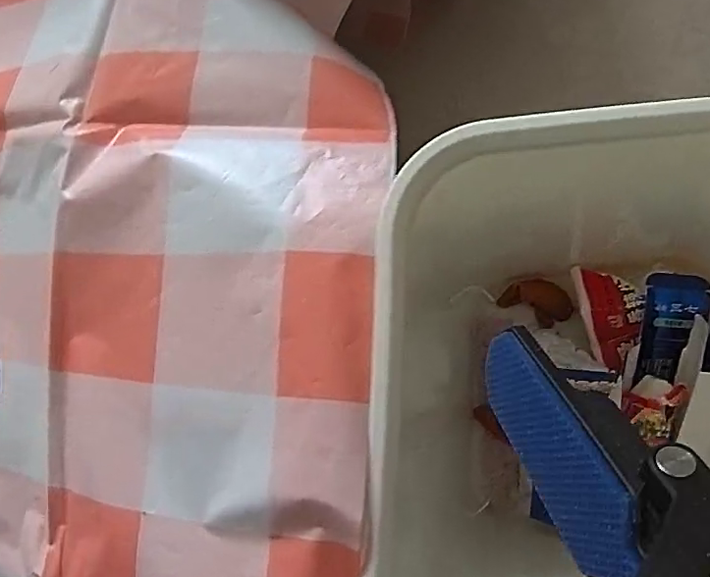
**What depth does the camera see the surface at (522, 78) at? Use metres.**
0.487

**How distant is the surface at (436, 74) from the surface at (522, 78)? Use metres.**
0.078

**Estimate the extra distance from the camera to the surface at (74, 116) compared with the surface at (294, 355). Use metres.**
0.042

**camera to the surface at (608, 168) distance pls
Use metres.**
0.229

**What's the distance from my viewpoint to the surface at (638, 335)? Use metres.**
0.390

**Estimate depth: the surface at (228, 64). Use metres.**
0.273

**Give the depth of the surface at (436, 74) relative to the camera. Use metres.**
0.508

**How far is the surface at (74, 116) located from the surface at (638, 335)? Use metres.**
0.378

